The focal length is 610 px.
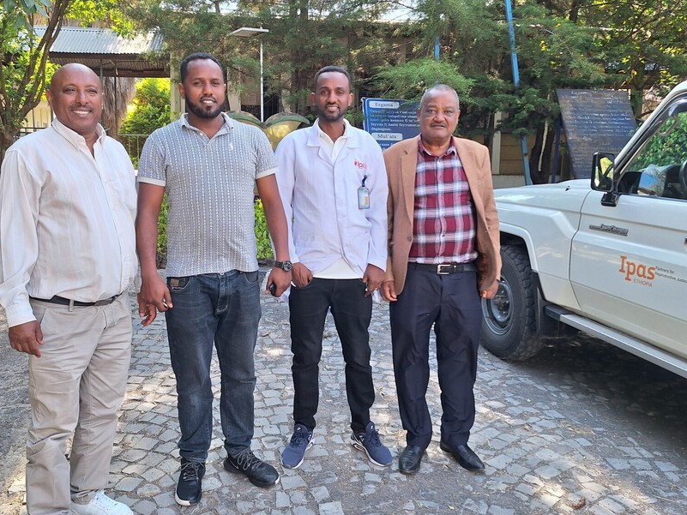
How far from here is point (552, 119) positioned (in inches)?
355

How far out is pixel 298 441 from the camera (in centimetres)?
323

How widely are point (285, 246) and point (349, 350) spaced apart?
0.68 m

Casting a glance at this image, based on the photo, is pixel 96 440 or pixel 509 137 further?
pixel 509 137

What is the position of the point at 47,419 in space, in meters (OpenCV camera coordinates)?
(-1.13, 0.62, 2.28)

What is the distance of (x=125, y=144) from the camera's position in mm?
15961

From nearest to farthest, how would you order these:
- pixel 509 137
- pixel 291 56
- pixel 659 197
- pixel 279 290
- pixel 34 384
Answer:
pixel 34 384, pixel 279 290, pixel 659 197, pixel 291 56, pixel 509 137

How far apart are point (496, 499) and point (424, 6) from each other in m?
7.00

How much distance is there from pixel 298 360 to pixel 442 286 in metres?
0.82

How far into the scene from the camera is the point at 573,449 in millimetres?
3488

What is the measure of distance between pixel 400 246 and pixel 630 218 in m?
1.46

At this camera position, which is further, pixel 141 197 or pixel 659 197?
pixel 659 197

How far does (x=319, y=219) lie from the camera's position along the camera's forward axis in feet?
9.55

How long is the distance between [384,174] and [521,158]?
431 inches

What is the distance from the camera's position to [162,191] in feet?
8.49

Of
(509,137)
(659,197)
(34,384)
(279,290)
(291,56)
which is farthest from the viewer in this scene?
(509,137)

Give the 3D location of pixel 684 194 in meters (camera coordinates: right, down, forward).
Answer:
(1.83, -0.34, 3.39)

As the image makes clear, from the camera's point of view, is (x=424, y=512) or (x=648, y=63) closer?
(x=424, y=512)

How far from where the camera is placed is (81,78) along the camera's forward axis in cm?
229

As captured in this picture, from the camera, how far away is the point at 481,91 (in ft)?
29.5

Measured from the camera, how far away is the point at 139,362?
15.0 ft

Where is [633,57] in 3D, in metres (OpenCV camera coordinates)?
(4.43, -3.07, 9.53)

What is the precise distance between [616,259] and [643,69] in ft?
24.2
